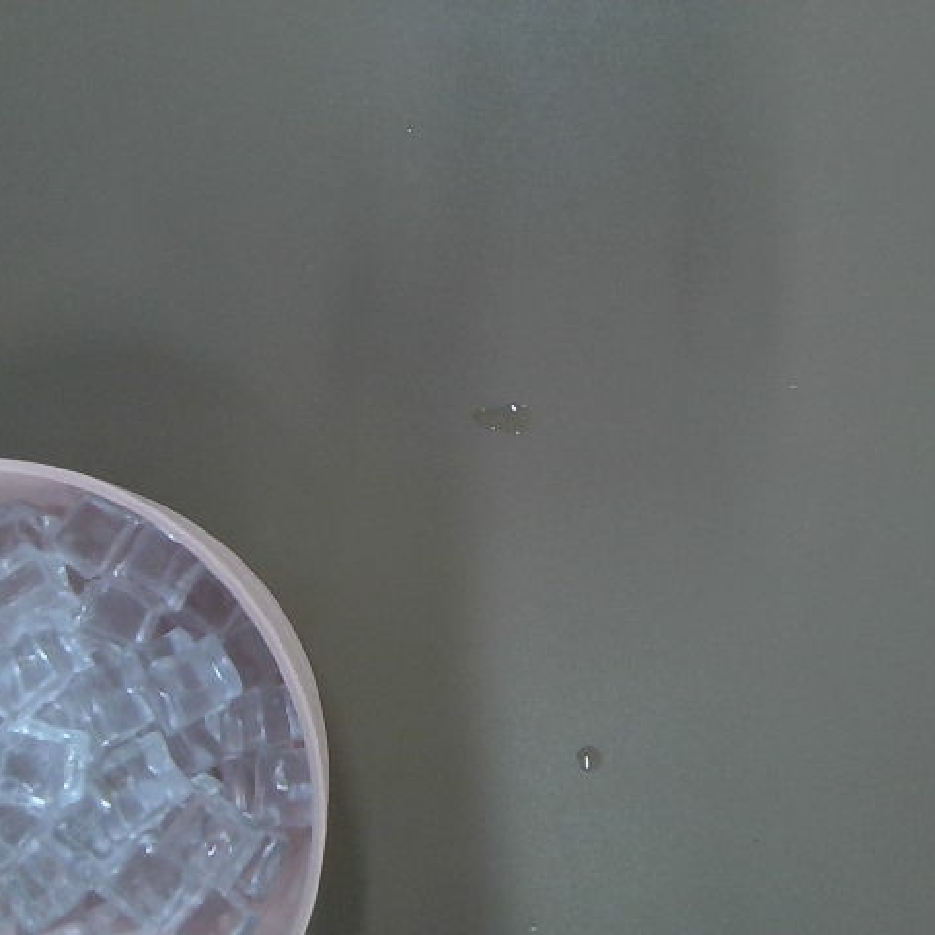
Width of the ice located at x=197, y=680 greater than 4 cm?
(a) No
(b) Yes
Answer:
a
